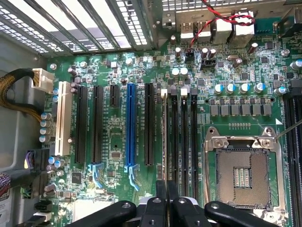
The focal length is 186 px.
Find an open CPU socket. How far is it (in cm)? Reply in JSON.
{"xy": [243, 177], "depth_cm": 18.8}
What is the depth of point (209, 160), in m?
0.196
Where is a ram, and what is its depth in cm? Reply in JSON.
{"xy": [164, 137], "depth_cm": 20.3}
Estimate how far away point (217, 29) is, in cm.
18.2
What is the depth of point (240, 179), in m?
0.188
